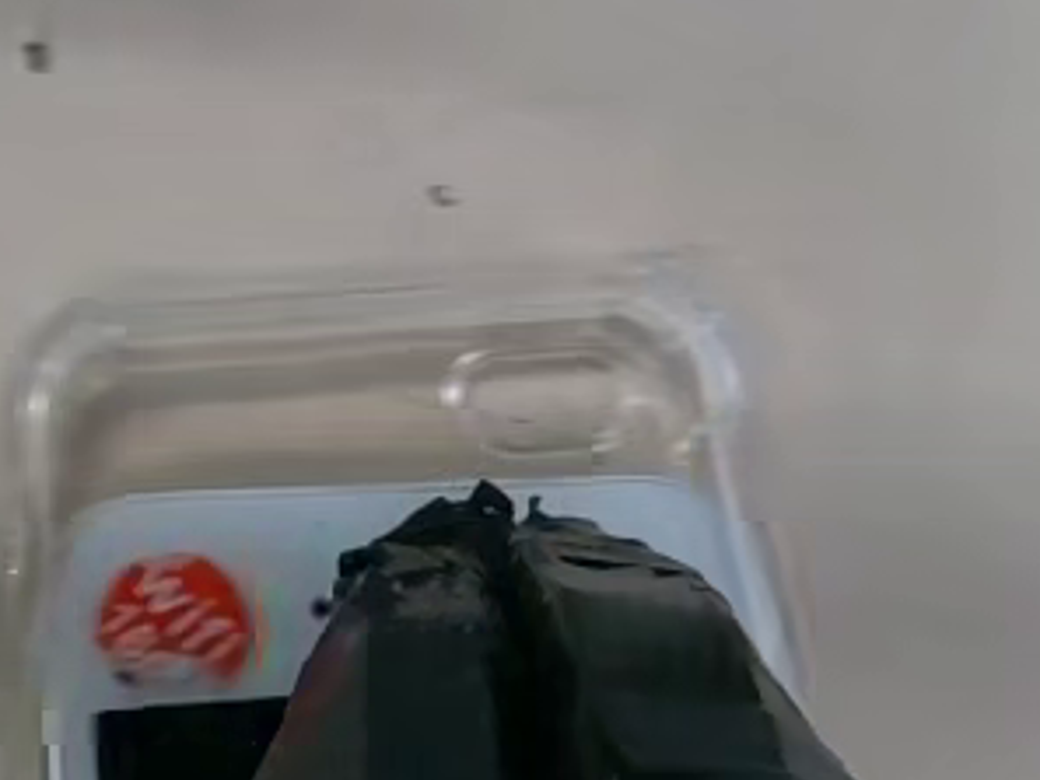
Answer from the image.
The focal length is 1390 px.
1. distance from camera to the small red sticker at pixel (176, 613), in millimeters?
About 101 mm
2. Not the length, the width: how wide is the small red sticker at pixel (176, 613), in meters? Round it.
About 0.01 m
